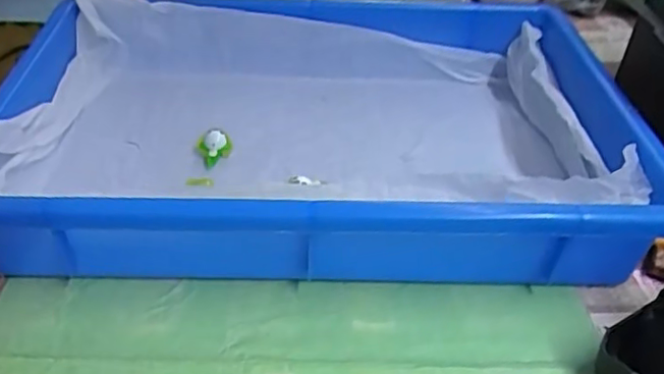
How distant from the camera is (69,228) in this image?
28.0cm

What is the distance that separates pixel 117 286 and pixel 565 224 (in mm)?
223

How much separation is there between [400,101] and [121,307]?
0.257 meters

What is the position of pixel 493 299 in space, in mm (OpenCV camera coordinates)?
(82, 57, 318)

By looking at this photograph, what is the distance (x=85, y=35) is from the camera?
46.8cm

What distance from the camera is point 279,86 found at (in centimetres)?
47.9

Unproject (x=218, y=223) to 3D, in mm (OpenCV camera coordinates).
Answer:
(-52, 17, 276)

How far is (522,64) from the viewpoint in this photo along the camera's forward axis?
0.446 metres

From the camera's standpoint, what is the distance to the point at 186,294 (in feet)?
1.037

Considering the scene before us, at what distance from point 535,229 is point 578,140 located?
9.3cm

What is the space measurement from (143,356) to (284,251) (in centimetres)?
8.3

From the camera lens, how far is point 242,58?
1.603ft

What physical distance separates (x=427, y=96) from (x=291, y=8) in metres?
0.123

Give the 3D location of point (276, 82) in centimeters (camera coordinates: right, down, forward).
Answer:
(-4.3, -8.0, 48.1)

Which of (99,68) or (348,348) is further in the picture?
(99,68)

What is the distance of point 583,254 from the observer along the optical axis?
303 mm

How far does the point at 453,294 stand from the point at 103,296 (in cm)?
18.3

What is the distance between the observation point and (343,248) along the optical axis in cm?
29.5

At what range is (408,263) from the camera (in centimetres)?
31.1

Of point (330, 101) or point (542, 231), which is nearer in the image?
point (542, 231)
